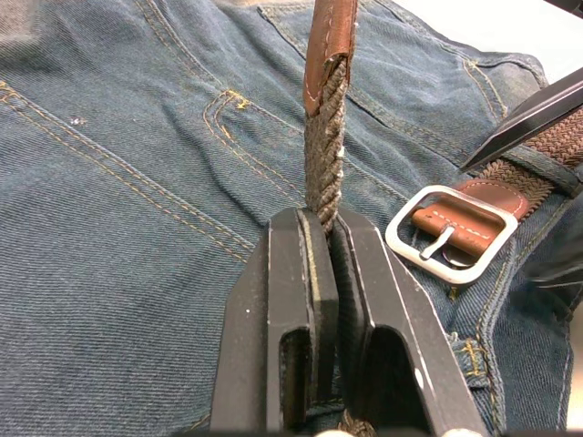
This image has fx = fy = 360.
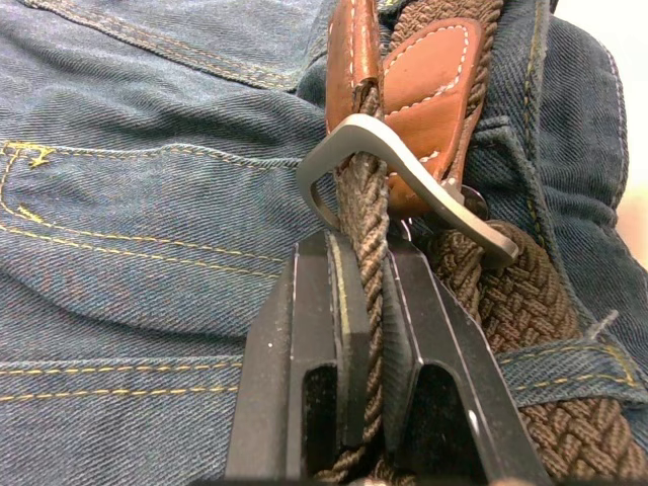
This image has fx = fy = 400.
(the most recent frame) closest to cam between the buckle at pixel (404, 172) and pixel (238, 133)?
The buckle at pixel (404, 172).
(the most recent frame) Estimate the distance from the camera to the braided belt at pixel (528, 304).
0.085 m.
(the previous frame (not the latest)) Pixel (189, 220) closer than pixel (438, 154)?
Yes.
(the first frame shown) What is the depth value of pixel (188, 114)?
0.211 m.
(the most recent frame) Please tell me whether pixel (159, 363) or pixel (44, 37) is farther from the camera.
Pixel (44, 37).
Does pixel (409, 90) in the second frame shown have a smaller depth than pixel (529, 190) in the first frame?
Yes.
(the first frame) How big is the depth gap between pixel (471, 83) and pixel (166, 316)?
0.140 m.
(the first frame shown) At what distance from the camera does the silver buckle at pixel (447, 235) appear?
0.147 m.
